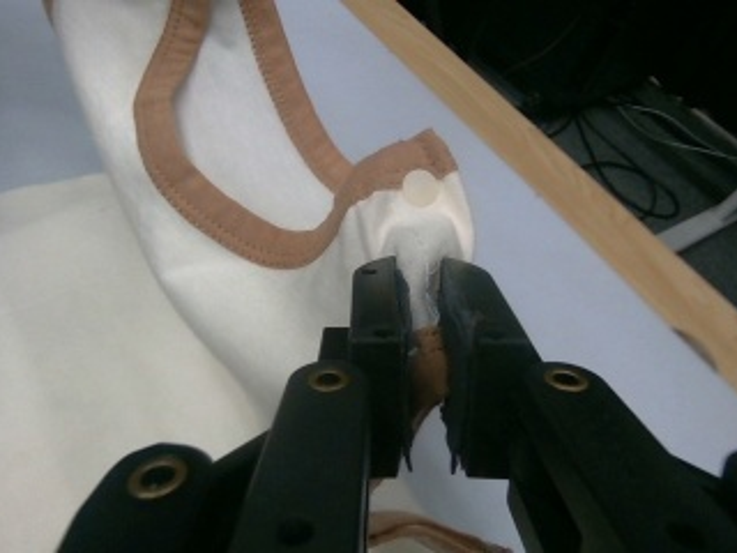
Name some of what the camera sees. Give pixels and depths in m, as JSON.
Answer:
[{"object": "cream baby bodysuit", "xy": [54, 335], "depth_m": 0.237}, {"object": "pale blue mat", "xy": [523, 217], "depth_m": 0.367}, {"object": "small round snap", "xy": [418, 187], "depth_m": 0.111}]

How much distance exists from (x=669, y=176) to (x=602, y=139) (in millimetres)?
246

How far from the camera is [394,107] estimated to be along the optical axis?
415 mm

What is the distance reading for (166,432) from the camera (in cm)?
22.4

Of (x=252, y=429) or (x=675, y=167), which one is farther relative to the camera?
(x=675, y=167)

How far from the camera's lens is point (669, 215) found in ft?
4.983

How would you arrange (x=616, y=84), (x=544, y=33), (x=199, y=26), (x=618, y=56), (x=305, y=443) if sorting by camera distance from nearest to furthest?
1. (x=305, y=443)
2. (x=199, y=26)
3. (x=544, y=33)
4. (x=618, y=56)
5. (x=616, y=84)

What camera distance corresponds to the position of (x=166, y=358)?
0.243 m

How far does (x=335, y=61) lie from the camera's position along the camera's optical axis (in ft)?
1.430

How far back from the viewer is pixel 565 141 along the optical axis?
5.357ft

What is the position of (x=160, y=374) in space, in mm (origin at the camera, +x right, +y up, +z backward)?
(-99, -47, -238)

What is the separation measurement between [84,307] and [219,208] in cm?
13.1

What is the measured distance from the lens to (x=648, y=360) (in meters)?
0.313

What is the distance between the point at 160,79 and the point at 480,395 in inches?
5.75

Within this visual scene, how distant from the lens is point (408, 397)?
0.085 meters

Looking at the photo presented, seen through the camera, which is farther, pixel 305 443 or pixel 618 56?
pixel 618 56

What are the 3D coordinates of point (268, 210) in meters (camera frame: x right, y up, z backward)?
(-0.034, 0.022, -0.170)
